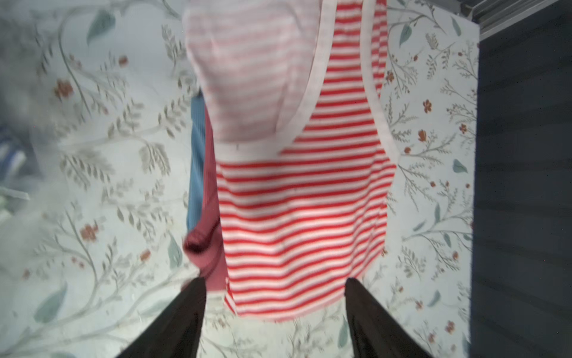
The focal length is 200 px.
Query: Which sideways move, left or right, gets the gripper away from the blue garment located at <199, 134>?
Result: right
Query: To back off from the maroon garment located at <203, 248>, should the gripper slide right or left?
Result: right
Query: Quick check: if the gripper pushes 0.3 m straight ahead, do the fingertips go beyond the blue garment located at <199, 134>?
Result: Yes.
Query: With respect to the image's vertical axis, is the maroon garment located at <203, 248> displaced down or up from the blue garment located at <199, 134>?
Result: down
